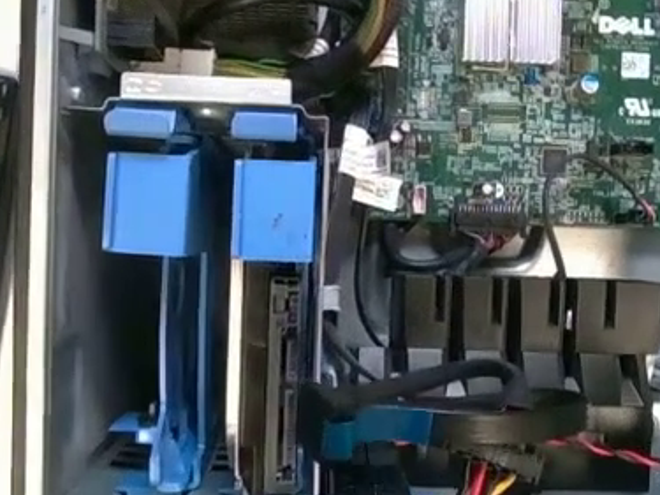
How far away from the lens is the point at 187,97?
0.18 metres

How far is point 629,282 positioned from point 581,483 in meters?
0.07

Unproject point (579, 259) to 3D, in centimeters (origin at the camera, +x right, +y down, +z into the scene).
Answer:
(11.9, 0.6, 33.4)

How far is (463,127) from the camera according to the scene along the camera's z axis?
321 mm

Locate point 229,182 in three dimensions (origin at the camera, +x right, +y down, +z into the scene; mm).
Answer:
(-32, -21, 224)

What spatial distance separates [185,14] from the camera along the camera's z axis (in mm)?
255

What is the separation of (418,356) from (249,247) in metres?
0.09

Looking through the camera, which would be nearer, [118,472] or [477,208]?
[118,472]

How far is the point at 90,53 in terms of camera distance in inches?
7.51

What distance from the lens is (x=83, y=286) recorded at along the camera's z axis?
0.20 metres

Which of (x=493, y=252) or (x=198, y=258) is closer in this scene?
(x=198, y=258)

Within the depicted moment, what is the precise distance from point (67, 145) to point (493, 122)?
206 millimetres

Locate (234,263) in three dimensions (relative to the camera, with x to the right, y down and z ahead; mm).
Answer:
(-26, 4, 188)

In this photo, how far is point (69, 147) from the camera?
17.7 centimetres

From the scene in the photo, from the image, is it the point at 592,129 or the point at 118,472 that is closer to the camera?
the point at 118,472

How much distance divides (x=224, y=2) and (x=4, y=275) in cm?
18.6

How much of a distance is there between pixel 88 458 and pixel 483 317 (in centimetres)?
14.1

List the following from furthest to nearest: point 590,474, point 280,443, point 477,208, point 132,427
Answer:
point 477,208 → point 590,474 → point 132,427 → point 280,443

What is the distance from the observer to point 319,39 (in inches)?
12.73

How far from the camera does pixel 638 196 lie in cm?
30.7

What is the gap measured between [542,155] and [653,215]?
0.06 metres

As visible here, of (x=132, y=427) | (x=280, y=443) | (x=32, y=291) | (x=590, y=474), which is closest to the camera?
(x=32, y=291)

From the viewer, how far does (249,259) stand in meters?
0.19
